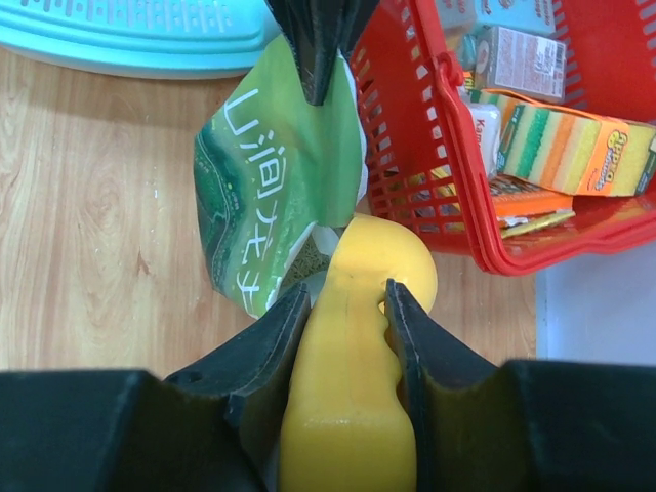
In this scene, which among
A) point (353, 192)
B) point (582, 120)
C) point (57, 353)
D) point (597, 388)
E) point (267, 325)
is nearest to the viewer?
point (597, 388)

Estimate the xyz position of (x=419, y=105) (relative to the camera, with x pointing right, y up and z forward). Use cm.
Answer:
(7.4, 11.4, 35.1)

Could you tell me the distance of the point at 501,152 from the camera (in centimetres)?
43.9

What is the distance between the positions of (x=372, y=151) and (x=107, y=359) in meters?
0.339

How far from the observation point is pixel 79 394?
0.036m

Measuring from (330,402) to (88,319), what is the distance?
422mm

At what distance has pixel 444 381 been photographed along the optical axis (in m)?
0.070

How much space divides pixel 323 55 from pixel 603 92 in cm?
44.1

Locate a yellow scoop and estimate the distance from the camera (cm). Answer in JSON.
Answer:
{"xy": [365, 359], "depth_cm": 9.6}

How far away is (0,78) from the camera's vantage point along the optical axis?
1.383 feet

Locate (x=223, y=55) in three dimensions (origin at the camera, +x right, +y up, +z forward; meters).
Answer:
(-0.092, 0.170, 0.393)

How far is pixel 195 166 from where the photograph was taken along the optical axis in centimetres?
37.4

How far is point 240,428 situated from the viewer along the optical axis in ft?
0.214

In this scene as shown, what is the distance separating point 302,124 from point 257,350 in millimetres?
200

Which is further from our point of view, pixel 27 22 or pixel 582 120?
pixel 582 120

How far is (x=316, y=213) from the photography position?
0.265 meters

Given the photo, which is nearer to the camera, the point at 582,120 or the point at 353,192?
the point at 353,192

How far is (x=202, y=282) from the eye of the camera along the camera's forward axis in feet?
1.530
